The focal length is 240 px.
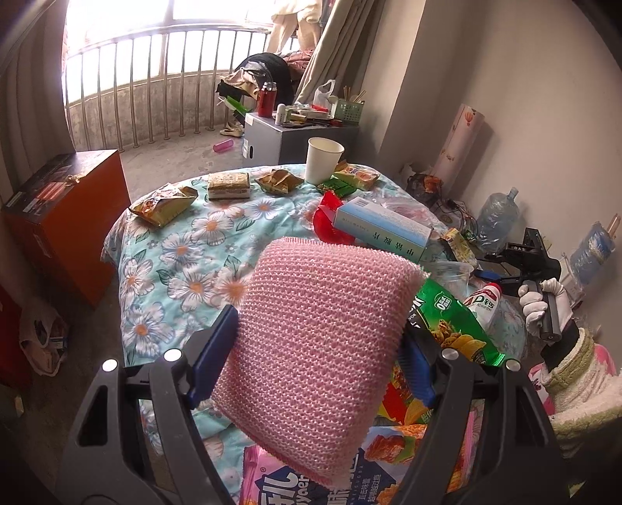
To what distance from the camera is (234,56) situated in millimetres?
1559

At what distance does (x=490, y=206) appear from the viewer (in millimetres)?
1247

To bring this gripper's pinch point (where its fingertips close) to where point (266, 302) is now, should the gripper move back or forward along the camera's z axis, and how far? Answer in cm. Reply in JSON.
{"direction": "back", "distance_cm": 2.5}

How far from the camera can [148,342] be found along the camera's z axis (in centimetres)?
19.8

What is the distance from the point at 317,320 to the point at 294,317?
0.41 inches

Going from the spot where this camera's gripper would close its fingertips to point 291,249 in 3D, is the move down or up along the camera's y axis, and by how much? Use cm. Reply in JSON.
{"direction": "up", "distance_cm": 3.3}

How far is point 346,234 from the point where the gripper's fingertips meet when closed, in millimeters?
223

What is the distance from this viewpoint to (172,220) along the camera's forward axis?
0.333 metres

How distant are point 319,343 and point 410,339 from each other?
37mm

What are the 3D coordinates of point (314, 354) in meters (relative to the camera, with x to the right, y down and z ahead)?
(0.000, 0.041, 0.085)

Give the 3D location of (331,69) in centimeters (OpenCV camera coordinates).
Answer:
(11.3, -110.1, 117.6)

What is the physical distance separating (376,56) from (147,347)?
165.4cm

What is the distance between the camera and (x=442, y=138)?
1.522 m

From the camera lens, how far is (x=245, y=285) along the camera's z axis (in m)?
0.279

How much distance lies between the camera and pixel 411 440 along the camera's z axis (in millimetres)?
152

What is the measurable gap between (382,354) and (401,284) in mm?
30

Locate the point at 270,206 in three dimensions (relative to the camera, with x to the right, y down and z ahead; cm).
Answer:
(-7.1, -6.7, 38.8)

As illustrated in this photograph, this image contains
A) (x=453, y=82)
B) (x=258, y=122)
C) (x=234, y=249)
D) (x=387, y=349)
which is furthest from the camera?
(x=453, y=82)

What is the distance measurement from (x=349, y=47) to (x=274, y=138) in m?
0.825

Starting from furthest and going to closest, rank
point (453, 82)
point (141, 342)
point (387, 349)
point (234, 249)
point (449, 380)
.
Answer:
point (453, 82), point (234, 249), point (141, 342), point (387, 349), point (449, 380)

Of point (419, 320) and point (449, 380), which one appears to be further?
point (419, 320)

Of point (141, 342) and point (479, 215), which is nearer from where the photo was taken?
point (141, 342)

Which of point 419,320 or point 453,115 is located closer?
point 419,320

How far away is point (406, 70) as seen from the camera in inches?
39.48

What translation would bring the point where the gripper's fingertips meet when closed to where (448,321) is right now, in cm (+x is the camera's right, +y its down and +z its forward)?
(13.5, 3.9, 7.4)

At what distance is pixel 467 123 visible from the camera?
1152mm

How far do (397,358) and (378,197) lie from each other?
426 mm
